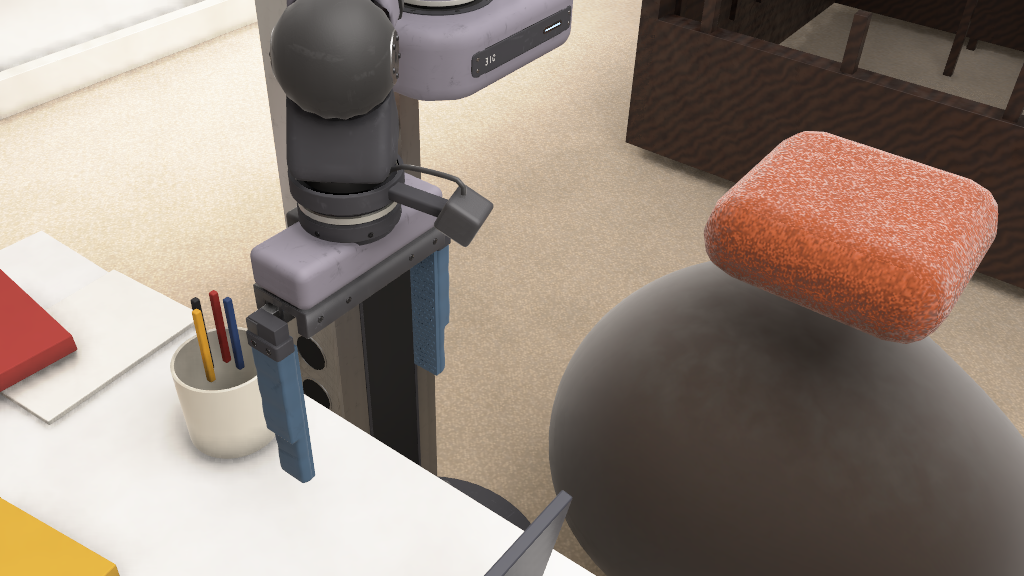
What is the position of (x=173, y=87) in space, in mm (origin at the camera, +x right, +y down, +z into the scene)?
(-1214, -719, 3391)

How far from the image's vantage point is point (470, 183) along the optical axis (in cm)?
293.9

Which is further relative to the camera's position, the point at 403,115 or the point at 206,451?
the point at 403,115

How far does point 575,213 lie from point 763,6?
1244 millimetres

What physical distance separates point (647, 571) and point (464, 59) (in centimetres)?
84.5

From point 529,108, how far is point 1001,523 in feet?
7.565

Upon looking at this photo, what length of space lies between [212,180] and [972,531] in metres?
2.320

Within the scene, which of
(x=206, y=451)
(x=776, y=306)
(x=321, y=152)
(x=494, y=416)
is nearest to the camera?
(x=321, y=152)

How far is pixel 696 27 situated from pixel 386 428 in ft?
5.666

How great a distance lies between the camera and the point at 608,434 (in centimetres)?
143.5

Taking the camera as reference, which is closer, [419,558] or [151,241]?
[419,558]

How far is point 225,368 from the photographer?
112.6 cm

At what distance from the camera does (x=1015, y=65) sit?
3776mm

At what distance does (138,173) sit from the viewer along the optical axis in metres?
2.924

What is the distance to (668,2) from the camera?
2.796 meters

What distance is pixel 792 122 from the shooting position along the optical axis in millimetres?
2682

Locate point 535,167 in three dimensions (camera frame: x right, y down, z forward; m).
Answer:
(0.075, -0.386, 3.028)

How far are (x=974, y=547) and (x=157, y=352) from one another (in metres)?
1.149

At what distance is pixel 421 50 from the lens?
0.966m

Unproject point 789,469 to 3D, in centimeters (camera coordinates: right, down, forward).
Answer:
(39.4, 25.8, 134.3)

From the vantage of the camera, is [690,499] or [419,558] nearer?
[419,558]

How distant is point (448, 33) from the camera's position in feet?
3.162

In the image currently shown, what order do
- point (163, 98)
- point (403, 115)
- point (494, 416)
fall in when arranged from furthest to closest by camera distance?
point (163, 98), point (494, 416), point (403, 115)
